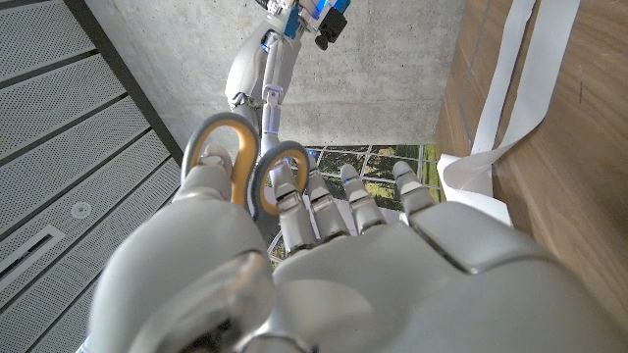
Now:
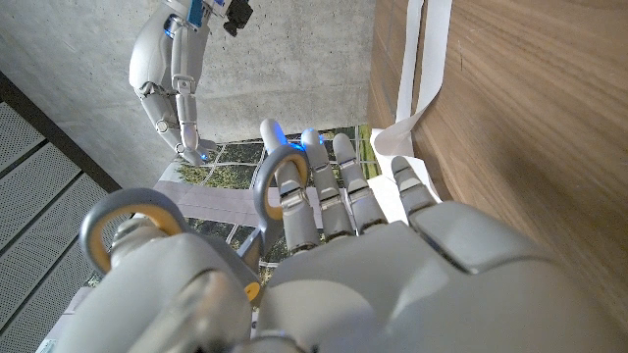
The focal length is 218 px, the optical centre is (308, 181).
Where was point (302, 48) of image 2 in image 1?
[372, 61]
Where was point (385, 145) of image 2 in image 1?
[456, 177]
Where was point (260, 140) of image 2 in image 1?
[317, 148]
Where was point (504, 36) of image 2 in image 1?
out of view
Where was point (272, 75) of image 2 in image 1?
[337, 85]
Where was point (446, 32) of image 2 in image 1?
[561, 54]
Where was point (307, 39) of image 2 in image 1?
[379, 52]
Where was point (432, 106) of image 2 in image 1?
[526, 140]
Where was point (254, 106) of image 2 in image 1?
[316, 114]
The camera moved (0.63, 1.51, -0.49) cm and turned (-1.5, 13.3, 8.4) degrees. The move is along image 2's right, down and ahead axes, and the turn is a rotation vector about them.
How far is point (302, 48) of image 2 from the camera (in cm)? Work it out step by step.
In image 1: (372, 61)
Lens distortion: small, but non-square pixels can throw off triangulation
Estimated depth ≈ 80.5 cm
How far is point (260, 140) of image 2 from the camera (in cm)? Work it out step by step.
In image 1: (317, 148)
Lens distortion: small
Corrected for the turn = (317, 148) rotated by (1.5, -13.3, -8.4) degrees = (260, 144)
Parallax in y = 144 - 140 = 4 px, too small to triangulate
Estimated depth ≈ 100.1 cm
